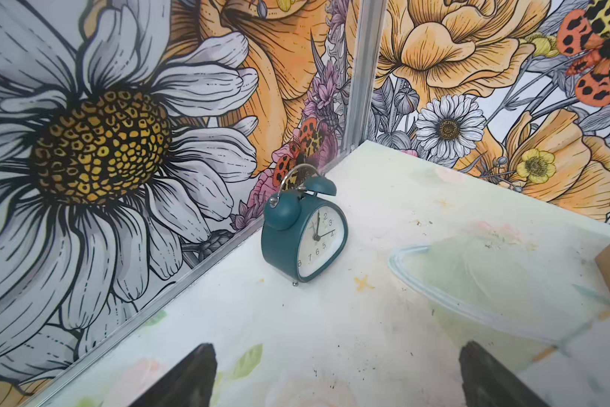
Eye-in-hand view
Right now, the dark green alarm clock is 15.7 centimeters from the gripper tips.
